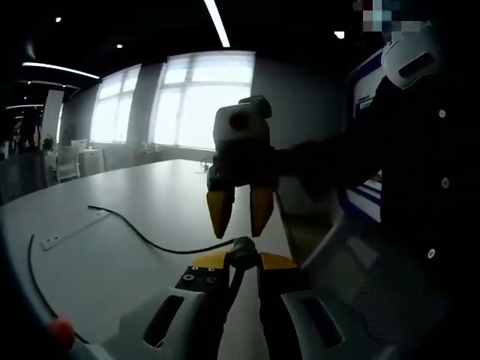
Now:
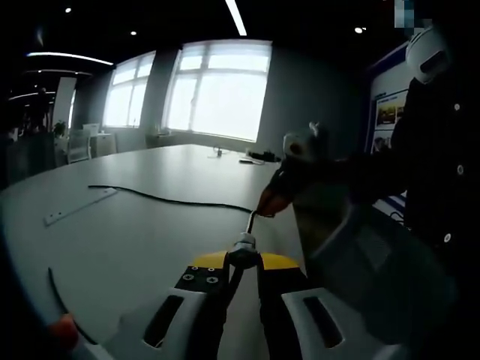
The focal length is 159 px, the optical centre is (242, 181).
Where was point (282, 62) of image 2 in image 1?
[265, 73]
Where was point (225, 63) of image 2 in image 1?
[209, 76]
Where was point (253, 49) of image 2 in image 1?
[237, 61]
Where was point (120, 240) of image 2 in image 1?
[117, 262]
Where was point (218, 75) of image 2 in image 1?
[202, 88]
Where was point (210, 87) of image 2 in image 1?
[194, 100]
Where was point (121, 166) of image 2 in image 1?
[110, 185]
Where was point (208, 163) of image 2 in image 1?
[196, 179]
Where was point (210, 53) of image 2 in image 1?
[194, 66]
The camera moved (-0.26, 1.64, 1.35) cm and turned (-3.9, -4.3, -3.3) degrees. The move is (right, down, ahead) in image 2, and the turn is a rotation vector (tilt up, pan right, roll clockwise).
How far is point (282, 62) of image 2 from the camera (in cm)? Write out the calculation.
Same point in image 1: (265, 73)
Lens distortion: too large to triangulate
Depth ≈ 191.9 cm
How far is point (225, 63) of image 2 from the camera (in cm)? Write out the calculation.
Same point in image 1: (209, 76)
Lens distortion: too large to triangulate
Depth ≈ 221.0 cm
